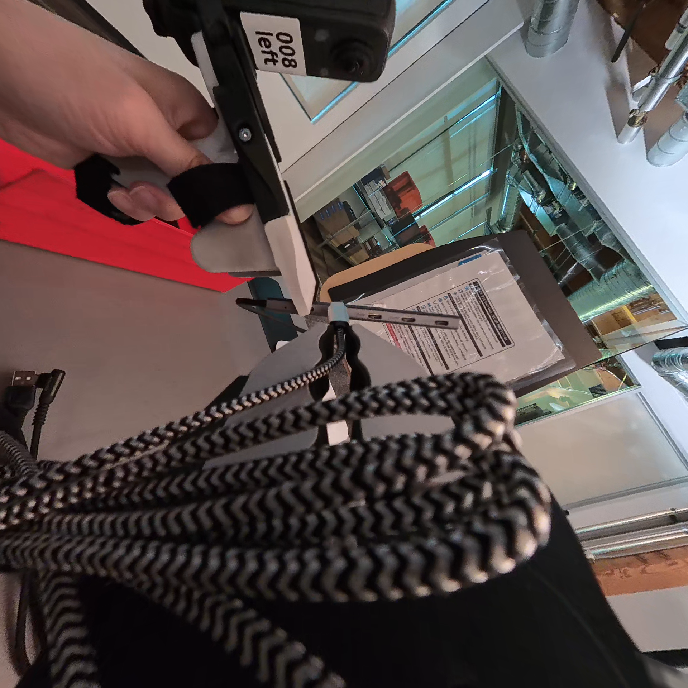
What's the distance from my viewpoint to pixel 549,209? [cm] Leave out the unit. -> 373
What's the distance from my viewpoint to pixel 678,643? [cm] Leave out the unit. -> 321
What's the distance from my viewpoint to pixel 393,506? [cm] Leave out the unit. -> 4
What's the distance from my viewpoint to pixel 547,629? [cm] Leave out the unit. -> 4
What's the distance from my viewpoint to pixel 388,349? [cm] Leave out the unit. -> 11
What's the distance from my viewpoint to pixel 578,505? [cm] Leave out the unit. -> 322
